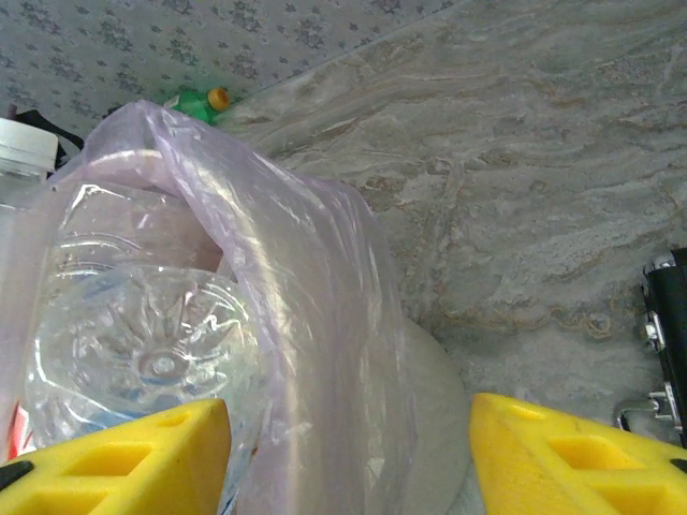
The forward offset of the pink bag seen at <311, 279> from the gripper's fingertips along the gripper's pointing direction is 2.0 inches.
In the gripper frame, the vertical correction needed to align with the pink bag seen at <311, 279> is 0.3 inches up.
The side-to-side move that centers the gripper on the pink bag seen at <311, 279> is 0.5 inches left.
